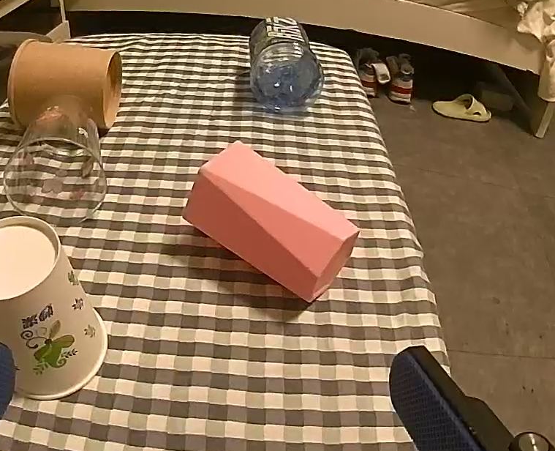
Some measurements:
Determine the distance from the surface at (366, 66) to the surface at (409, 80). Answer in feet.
I get 0.5 ft.

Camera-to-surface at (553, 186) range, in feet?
Maybe 4.4 ft.

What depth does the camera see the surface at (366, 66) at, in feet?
The surface at (366, 66) sits about 5.0 ft away.

